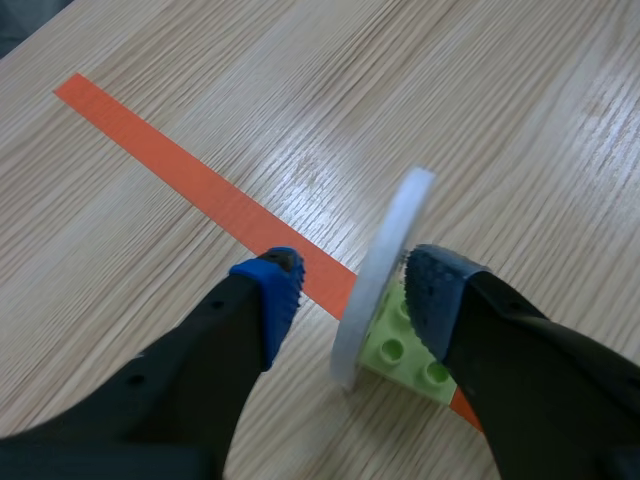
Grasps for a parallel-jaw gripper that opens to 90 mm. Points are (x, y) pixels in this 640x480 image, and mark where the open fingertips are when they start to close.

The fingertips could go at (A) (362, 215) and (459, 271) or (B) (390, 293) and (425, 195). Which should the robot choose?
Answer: A

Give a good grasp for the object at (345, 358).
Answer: [[335, 277], [427, 319]]

